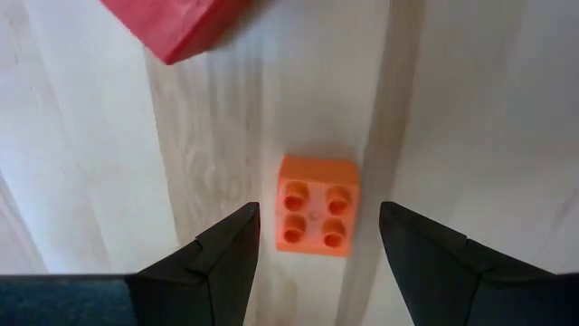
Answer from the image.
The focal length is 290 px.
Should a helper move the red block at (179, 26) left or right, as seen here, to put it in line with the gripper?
right
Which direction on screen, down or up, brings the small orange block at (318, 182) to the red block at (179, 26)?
up
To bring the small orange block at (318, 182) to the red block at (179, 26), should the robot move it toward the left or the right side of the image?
left
